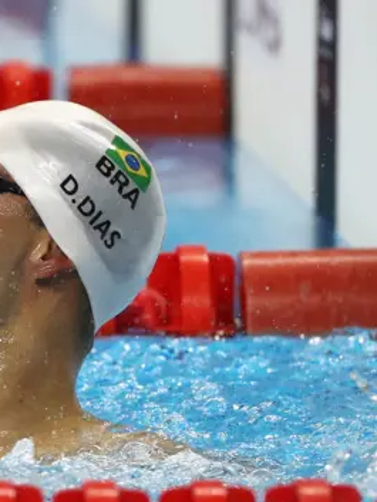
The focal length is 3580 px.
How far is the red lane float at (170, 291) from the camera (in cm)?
881.2
